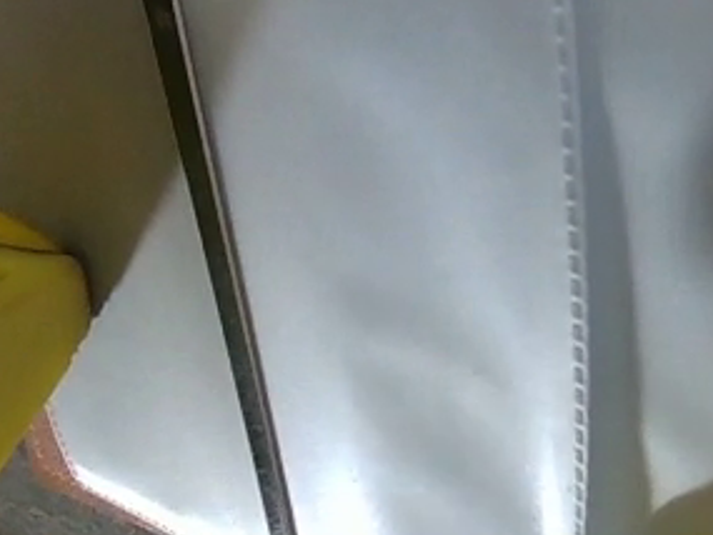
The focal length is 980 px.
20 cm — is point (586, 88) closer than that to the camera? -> Yes
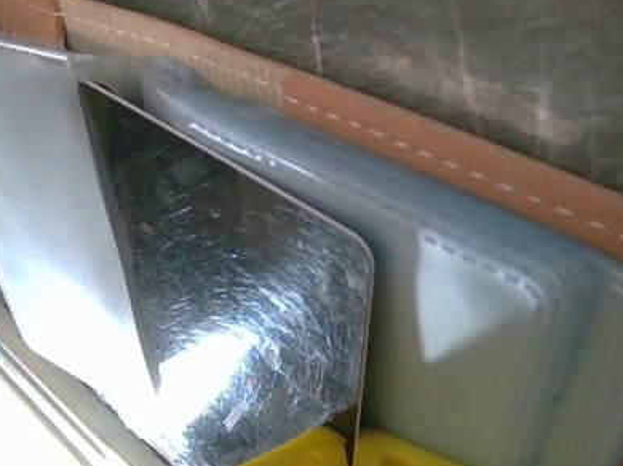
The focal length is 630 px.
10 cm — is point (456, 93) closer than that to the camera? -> Yes
